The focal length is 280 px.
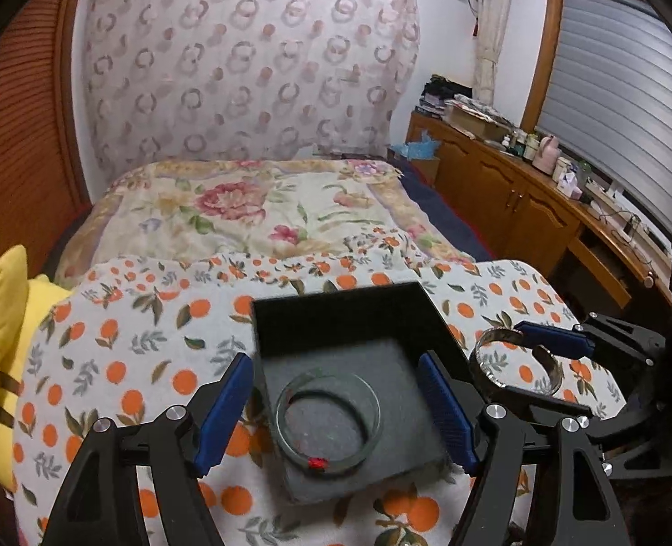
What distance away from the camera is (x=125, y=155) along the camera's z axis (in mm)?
1404

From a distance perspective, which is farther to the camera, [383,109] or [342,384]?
[383,109]

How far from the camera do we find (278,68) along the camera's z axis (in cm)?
143.7

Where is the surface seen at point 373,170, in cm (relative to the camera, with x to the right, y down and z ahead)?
(17.7, -49.2, 127.5)

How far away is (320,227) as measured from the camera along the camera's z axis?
862mm

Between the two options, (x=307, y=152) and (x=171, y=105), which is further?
(x=307, y=152)

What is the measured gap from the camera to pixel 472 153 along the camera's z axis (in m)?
1.464

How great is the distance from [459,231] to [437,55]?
167.6 cm

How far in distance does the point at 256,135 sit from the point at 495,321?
190.3 cm

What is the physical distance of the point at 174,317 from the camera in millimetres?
220

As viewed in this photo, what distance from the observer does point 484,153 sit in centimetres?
137.9

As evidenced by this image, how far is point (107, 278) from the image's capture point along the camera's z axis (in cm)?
36.6

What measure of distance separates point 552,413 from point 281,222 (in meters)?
0.841

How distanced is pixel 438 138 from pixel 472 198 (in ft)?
1.733

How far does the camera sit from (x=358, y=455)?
0.152 m

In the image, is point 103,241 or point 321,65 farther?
point 321,65

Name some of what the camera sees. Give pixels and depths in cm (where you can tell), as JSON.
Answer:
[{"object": "black box", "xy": [337, 313], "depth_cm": 20.2}, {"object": "jade bangle", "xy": [327, 423]}]

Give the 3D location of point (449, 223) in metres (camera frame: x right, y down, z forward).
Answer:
(0.439, -0.192, 1.008)
